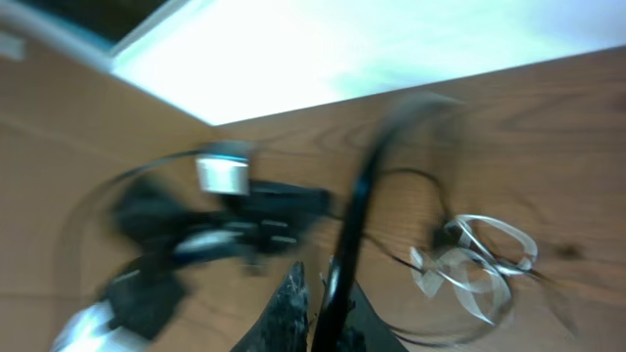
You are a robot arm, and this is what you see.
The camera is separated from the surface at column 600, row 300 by 14.6 in.
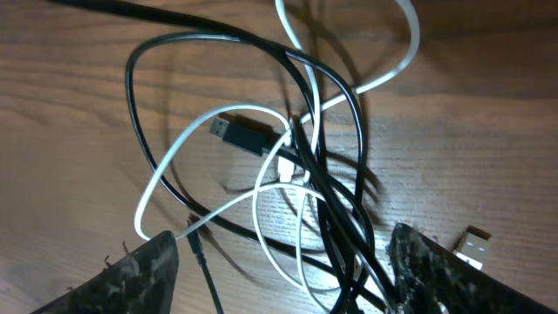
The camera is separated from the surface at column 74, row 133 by 9.7 in.
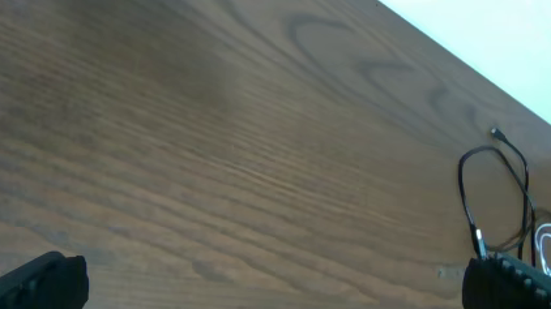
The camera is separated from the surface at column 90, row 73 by 11.6 in.
